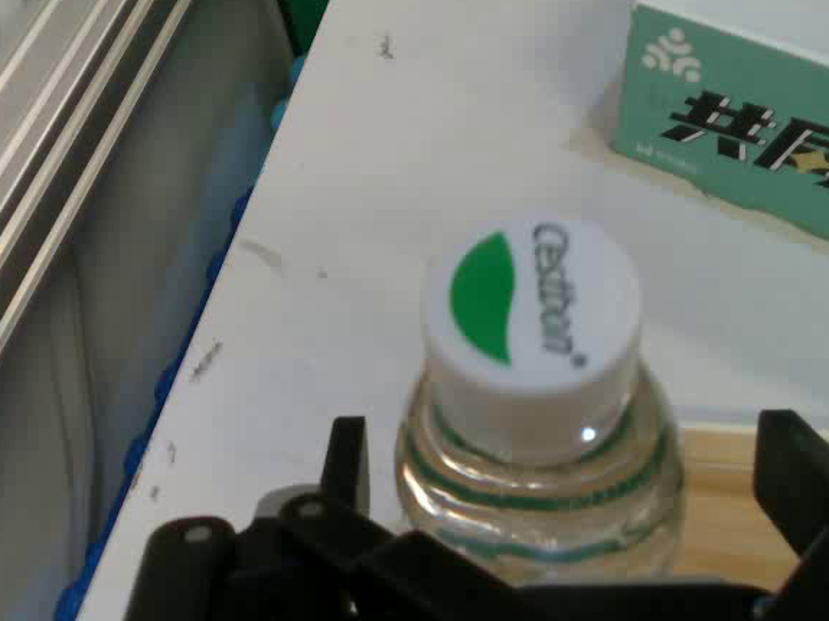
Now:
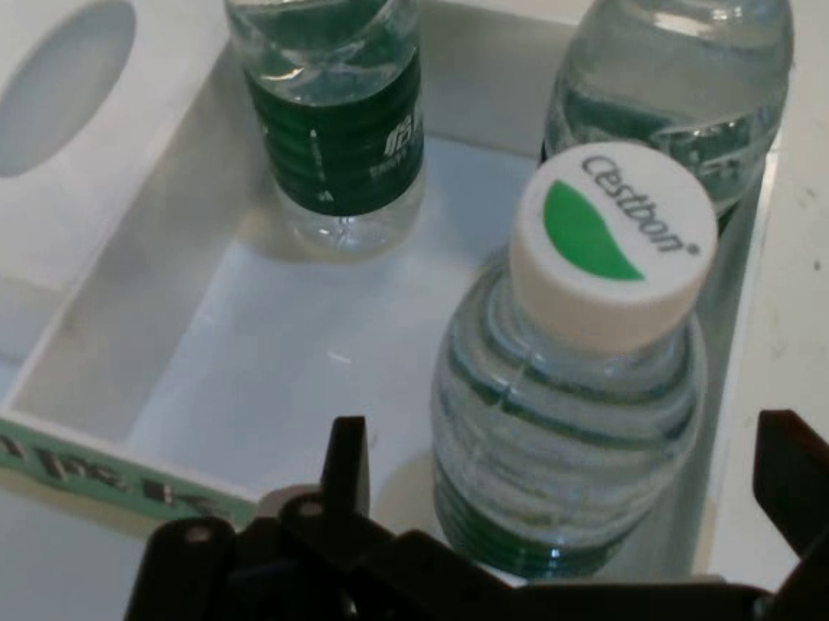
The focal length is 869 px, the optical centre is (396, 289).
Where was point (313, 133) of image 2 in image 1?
out of view
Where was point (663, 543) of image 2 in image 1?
out of view
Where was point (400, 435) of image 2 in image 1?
out of view
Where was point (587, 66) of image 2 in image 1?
out of view
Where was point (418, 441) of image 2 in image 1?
out of view
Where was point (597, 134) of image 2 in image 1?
out of view
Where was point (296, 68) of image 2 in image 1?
out of view
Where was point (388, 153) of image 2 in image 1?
out of view
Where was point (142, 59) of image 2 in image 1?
out of view
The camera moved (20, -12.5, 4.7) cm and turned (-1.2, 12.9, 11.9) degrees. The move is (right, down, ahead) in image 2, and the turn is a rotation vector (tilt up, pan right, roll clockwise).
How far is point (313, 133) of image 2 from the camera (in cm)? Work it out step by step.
In image 1: out of view, so can't triangulate
Estimated depth ≈ 28.7 cm
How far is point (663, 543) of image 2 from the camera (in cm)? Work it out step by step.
In image 1: out of view, so can't triangulate
Estimated depth ≈ 24.7 cm
